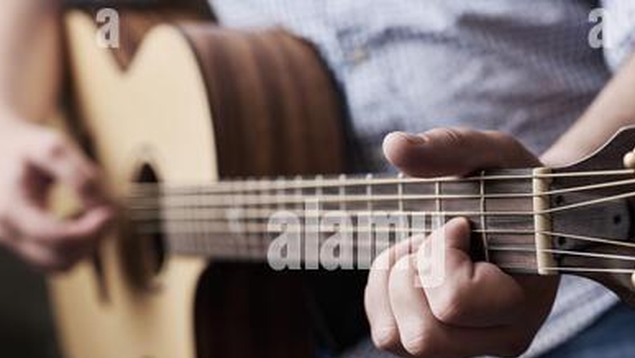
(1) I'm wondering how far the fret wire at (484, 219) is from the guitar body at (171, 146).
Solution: Approximately 33.3 cm.
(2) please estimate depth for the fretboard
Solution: Approximately 79.8 cm.
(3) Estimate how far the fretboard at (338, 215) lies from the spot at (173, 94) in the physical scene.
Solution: Approximately 22.9 cm.
